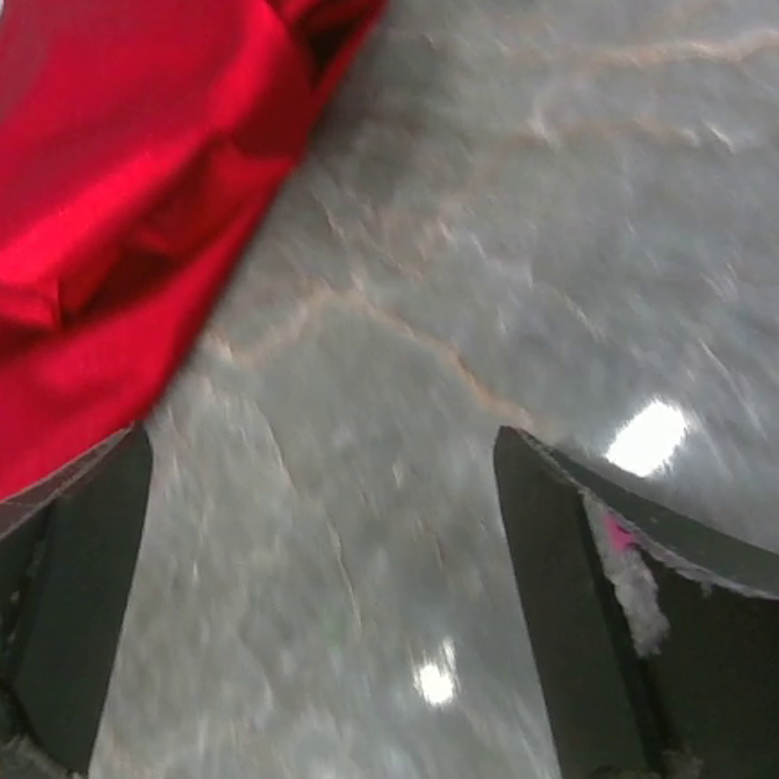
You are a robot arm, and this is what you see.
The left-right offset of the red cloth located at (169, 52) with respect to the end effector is 4 cm to the left.
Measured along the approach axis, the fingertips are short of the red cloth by 11 cm.
